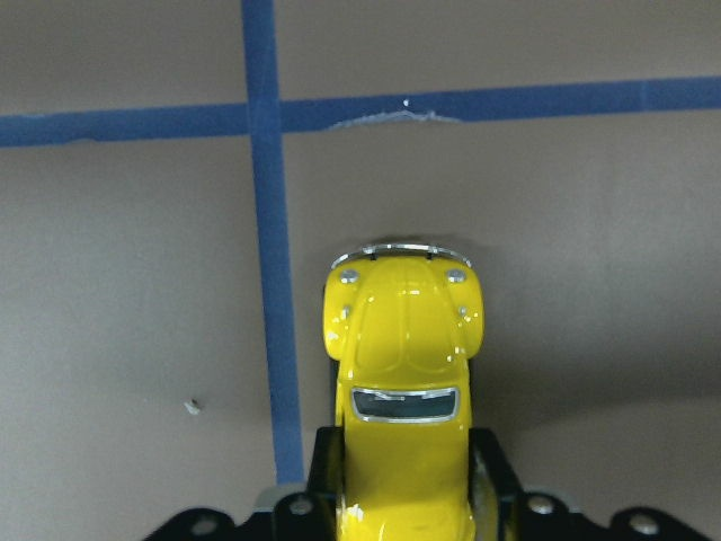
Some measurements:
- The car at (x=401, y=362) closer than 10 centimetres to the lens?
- nope
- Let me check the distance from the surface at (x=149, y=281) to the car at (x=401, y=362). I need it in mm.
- 91 millimetres
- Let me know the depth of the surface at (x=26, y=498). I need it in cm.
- 18.7 centimetres
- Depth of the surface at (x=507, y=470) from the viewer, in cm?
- 12.6 centimetres
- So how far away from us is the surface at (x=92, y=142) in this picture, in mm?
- 169 millimetres
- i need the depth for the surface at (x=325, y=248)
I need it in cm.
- 17.2 centimetres
